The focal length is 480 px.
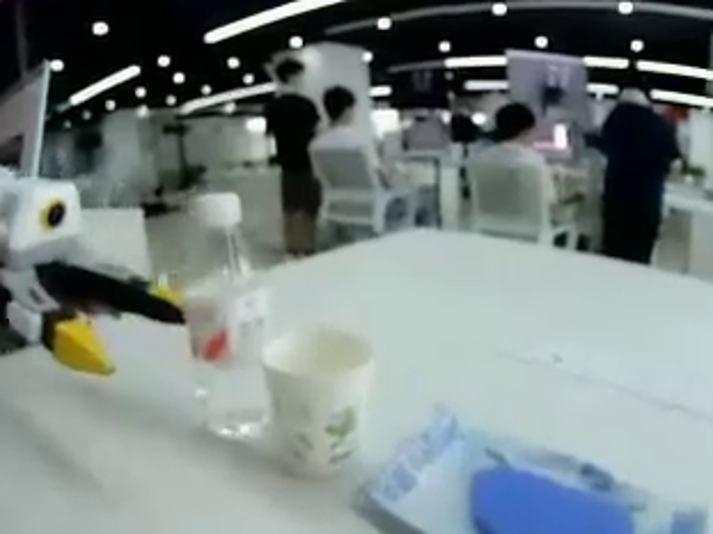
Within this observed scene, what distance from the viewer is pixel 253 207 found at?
488.1 cm

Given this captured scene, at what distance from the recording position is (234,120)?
4747 millimetres

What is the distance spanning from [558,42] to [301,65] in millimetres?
3369

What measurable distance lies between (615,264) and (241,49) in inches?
195.40

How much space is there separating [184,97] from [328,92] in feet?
8.369

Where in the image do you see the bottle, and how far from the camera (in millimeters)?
(230,344), 317 millimeters

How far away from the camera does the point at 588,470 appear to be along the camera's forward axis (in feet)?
0.942

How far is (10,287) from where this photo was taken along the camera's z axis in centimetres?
29.0

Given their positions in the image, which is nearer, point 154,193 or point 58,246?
point 58,246

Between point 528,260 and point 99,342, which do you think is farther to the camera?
point 528,260

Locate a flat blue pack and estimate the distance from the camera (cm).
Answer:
(539, 519), 23.9 cm

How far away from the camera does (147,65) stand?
4559 millimetres

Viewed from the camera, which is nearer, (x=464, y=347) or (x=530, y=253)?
(x=464, y=347)

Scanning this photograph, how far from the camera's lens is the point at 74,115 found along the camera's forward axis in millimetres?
4240

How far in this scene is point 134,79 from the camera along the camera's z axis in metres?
4.514

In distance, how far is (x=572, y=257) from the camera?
0.936m

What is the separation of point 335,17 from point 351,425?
5.564m

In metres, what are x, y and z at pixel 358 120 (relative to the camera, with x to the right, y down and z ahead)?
(0.045, -0.927, 2.999)

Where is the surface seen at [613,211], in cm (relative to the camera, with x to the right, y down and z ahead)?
(142.0, -34.5, 240.2)
